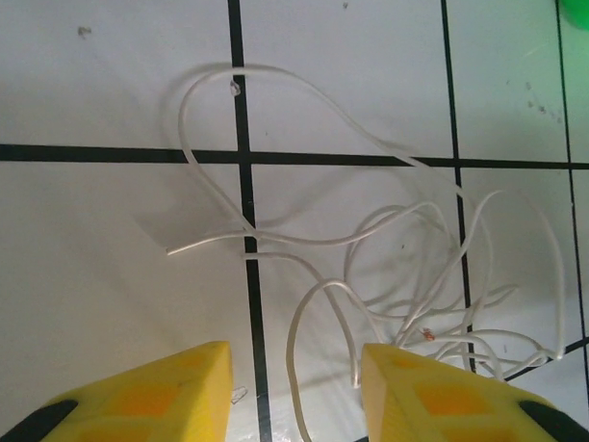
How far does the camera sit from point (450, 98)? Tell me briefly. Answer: Maybe 6.5 inches.
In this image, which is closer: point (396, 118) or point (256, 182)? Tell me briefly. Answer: Point (256, 182) is in front.
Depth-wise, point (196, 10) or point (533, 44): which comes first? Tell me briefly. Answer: Point (196, 10) is the nearer one.
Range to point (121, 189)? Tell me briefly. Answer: 3.9 inches, roughly.
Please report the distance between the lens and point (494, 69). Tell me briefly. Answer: About 7.2 inches from the camera.
